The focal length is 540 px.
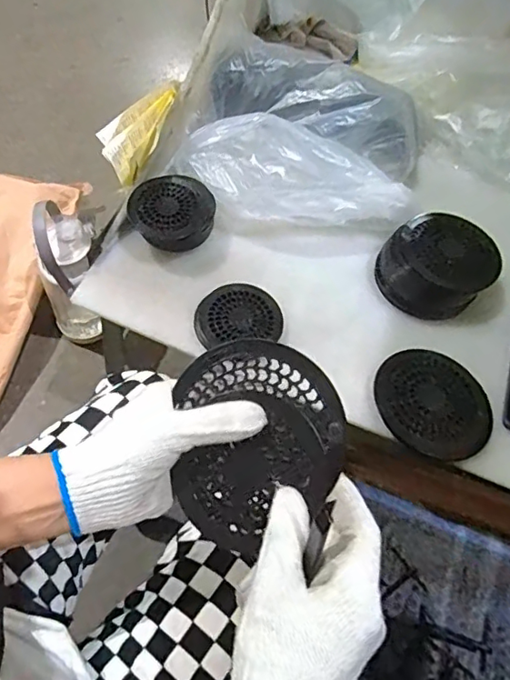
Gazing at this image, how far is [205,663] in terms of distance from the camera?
1.502 feet

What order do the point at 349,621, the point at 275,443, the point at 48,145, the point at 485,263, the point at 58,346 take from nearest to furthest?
1. the point at 349,621
2. the point at 275,443
3. the point at 485,263
4. the point at 58,346
5. the point at 48,145

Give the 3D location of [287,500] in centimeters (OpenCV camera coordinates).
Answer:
(1.8, 9.7, 35.1)

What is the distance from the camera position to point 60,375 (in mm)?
1012

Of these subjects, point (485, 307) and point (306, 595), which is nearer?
point (306, 595)

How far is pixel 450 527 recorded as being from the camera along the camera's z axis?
2.438ft

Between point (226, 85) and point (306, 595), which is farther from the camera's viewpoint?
point (226, 85)

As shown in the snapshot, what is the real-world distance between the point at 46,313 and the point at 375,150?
699 mm

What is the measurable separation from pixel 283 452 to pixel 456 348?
0.396m

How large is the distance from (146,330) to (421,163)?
49.0 centimetres

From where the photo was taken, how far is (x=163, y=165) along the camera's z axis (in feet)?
2.422

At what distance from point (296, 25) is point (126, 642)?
930 mm

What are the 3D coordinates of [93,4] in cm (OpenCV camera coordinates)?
(-52.6, -110.0, 159.0)

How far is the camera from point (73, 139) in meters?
1.307

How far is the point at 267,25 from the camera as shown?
2.952 ft

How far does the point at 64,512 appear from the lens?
34.4 centimetres

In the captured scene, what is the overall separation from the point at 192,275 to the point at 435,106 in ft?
1.551

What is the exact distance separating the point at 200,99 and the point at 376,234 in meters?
0.319

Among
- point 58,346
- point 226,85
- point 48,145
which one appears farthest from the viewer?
point 48,145

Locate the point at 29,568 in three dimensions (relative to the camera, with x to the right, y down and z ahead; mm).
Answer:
(-201, 200, 474)

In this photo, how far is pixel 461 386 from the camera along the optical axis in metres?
0.641

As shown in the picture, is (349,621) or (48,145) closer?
(349,621)

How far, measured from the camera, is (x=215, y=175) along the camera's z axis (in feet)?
2.174
